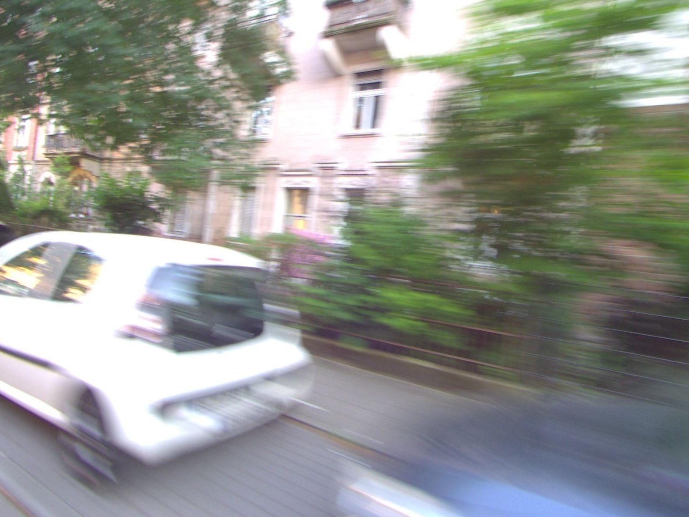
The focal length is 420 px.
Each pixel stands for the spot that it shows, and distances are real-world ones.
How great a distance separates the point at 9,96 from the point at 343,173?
810 centimetres

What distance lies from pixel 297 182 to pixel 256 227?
216 cm

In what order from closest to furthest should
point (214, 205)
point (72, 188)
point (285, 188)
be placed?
point (285, 188) < point (214, 205) < point (72, 188)

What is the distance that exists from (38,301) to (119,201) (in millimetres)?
13421

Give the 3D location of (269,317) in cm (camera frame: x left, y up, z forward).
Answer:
(61, -46, 344)

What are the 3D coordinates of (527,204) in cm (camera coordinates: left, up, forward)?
(-216, 61, 502)

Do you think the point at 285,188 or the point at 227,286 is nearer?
the point at 227,286

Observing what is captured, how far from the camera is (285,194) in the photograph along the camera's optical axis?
14.5m

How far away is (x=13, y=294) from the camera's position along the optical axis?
11.3ft

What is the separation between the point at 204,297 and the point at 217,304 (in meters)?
0.44

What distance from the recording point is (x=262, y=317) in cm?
346

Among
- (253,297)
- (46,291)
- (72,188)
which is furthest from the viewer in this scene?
(72,188)

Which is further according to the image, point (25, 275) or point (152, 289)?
point (25, 275)

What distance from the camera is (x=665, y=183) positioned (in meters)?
4.76

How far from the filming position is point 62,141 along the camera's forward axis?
20657 mm

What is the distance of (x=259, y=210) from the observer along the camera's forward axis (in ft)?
48.7

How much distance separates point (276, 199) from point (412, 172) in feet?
30.6

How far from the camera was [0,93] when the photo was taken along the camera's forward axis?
670cm

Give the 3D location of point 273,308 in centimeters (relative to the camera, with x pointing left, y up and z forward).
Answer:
(58, -40, 347)

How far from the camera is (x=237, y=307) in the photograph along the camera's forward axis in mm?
3374

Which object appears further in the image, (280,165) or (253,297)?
(280,165)

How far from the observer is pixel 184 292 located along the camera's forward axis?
2.83m

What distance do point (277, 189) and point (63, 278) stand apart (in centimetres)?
1173
